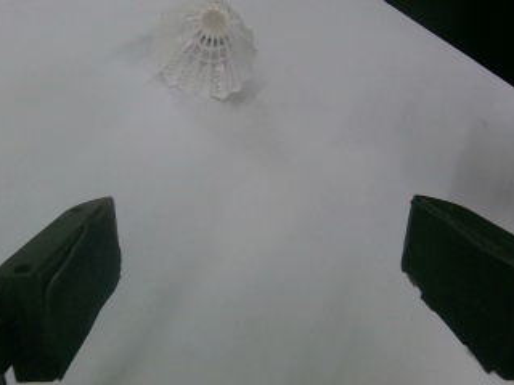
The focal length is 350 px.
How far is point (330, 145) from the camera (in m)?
0.242
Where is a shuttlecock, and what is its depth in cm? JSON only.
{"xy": [208, 52], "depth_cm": 25.2}
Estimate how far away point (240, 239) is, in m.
0.191
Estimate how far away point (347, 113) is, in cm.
26.3
